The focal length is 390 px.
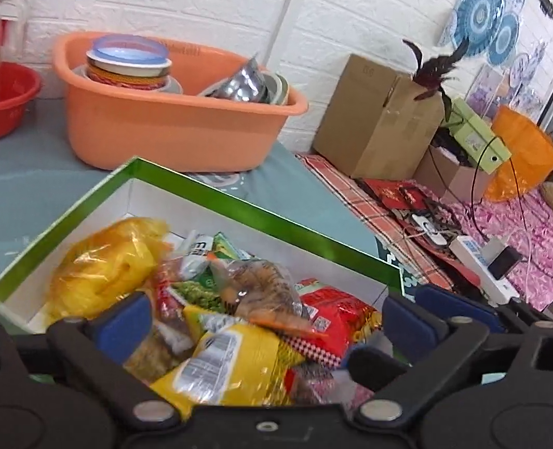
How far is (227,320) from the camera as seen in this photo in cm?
22.4

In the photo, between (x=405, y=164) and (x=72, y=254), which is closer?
(x=72, y=254)

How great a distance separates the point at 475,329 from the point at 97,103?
0.387 meters

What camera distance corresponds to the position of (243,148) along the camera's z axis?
48.4 centimetres

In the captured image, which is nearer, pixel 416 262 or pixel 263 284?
pixel 263 284

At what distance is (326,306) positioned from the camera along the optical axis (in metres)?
0.291

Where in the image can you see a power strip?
(481, 262)

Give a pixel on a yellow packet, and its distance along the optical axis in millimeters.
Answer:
(227, 366), 196 millimeters

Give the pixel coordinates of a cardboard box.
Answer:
(377, 117)

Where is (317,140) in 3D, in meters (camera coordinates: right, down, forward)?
(0.098, -0.200, 0.911)

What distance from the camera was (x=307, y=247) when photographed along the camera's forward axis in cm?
36.2

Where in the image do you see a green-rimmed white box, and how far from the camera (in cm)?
(206,197), 35.4 cm

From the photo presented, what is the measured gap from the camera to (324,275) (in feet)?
1.228

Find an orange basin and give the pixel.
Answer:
(164,127)

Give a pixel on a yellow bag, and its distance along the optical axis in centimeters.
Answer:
[107,262], 24.1 centimeters

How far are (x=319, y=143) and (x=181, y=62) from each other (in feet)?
1.365

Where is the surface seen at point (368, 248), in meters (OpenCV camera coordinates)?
(0.122, 0.032, 0.499)

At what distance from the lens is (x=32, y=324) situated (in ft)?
0.772

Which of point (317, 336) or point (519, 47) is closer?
point (317, 336)

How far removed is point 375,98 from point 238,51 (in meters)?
0.305

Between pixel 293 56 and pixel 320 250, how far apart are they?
52.2 centimetres

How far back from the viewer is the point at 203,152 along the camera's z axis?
457mm

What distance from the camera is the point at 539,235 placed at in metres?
1.121
